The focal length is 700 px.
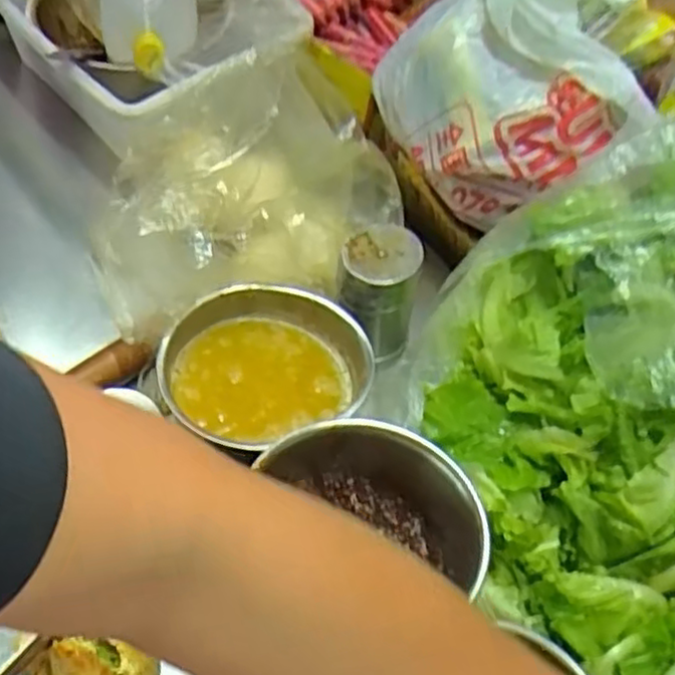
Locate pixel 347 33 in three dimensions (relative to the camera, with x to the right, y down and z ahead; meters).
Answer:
(-0.005, -0.304, 0.834)

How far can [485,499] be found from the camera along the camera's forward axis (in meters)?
0.47

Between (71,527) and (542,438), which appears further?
(542,438)

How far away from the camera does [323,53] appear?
740 millimetres

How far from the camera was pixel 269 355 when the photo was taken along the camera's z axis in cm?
55.2

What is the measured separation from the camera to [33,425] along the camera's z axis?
0.566 ft

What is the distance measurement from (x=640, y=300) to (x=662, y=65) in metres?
0.17

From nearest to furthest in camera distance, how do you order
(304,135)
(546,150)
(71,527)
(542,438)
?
(71,527)
(542,438)
(546,150)
(304,135)

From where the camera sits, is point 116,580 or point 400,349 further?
point 400,349

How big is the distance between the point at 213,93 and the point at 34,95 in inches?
8.96

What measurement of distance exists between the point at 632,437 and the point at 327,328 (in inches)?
8.62

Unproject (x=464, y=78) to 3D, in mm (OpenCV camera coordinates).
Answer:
(80, -176, 588)

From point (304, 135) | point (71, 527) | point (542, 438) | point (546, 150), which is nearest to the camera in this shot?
point (71, 527)

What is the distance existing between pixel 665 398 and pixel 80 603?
375 mm

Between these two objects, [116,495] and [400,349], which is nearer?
[116,495]

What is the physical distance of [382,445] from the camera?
0.48 m

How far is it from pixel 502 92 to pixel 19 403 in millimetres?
484

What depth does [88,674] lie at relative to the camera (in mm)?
385

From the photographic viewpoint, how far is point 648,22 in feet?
1.97

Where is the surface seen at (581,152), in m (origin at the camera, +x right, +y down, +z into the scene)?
(0.160, -0.120, 0.581)

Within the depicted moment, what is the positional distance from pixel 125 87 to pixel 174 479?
1.928 ft

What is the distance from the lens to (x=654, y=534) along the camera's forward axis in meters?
0.47

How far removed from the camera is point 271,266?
583 mm
